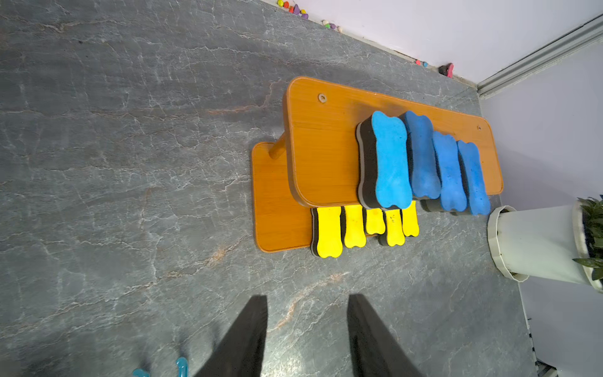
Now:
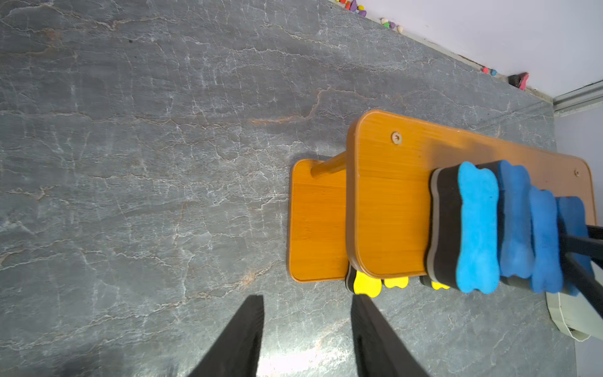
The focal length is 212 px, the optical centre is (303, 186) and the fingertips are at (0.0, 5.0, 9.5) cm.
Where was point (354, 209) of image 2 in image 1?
[291, 152]
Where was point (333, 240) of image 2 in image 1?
[296, 212]
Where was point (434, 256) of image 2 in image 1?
[362, 187]
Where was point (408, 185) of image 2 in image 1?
[336, 134]
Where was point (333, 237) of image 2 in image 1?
[296, 209]
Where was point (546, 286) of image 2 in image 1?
[454, 205]
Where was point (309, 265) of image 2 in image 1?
[276, 237]
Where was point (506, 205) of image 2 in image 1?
[413, 143]
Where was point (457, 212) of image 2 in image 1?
[373, 148]
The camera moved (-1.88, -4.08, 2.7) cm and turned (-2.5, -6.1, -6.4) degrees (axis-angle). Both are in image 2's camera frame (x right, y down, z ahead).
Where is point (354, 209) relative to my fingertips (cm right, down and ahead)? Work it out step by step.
In image 1: (291, 152)
Lens distortion: small
Without the rotation = (291, 152) rotated by (2.5, 6.1, 6.4) degrees = (318, 143)
Disparity in y = 143 − 209 = -66 px
Pixels from centre = 143 − 186 = -43 px
Depth = (focal length × move down − pixels from centre × move ahead) / disparity = (212 × (-4.08) − (-43) × 2.7) / (-66) = (-864.96 − (-116.1)) / (-66) = -748.86 / (-66) = 11.3 cm
Right of the camera = (x − centre x) × depth / focal length = (354 − 303) × 11.3 / 212 = 2.7 cm
Down from the camera = (y − centre y) × depth / focal length = (209 − 186) × 11.3 / 212 = 1.2 cm
Offset = (right, down, depth) − fingertips = (2.7, 1.2, 11.3) − (0.0, 5.0, 9.5) = (2.7, -3.8, 1.8) cm
Would the fingertips close on that exact spot? no
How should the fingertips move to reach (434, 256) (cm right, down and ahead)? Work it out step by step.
In image 1: (362, 187)
Lens distortion: small
Without the rotation = (362, 187) rotated by (2.5, 6.1, 6.4) degrees = (387, 186)
Disparity in y = 186 − 256 = -70 px
Pixels from centre = 186 − 186 = 0 px
Depth = (focal length × move down − pixels from centre × move ahead) / disparity = (212 × (-4.08) − 0 × 2.7) / (-70) = (-864.96 − 0) / (-70) = -864.96 / (-70) = 12.4 cm
Right of the camera ≈ 7.7 cm
Down from the camera ≈ 3.8 cm
Offset = (right, down, depth) − fingertips = (7.7, 3.8, 12.4) − (0.0, 5.0, 9.5) = (7.7, -1.2, 2.9) cm
Would the fingertips close on that exact spot? no
